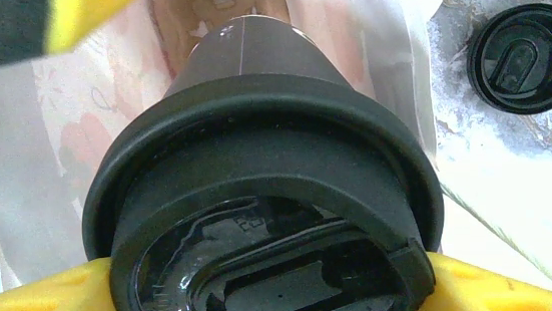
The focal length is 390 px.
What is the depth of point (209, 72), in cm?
10.1
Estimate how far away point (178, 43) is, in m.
0.321
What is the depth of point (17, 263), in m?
0.129
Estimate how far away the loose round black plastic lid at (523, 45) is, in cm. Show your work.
Physical size ≈ 9.0 cm
Edge pixels: (523, 5), (523, 114)
Apparent size = 114 - 5 = 109 px
Distance from the camera = focal length · physical size / apparent size = 390 · 9.0 / 109 = 32.2 cm
